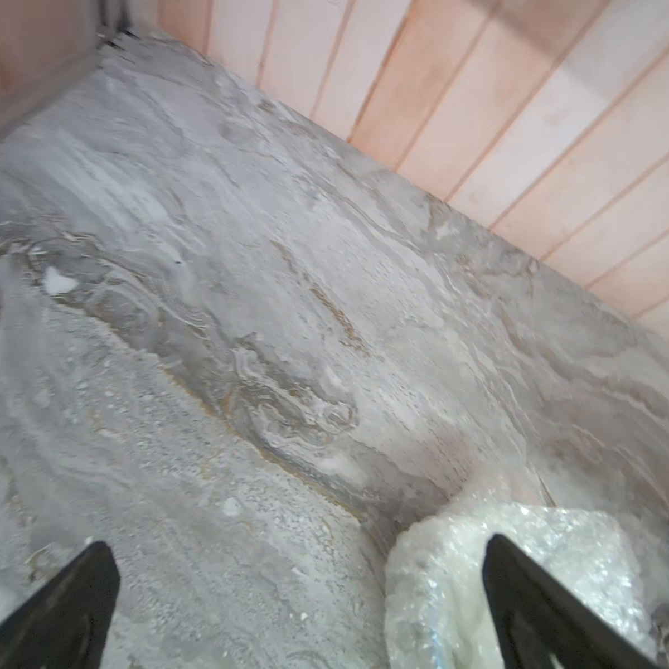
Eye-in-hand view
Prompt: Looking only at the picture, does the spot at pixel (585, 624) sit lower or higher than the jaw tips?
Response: Lower

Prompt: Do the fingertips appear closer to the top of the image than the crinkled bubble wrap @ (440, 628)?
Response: Yes

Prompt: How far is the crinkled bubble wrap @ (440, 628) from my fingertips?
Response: Roughly 0.13 m

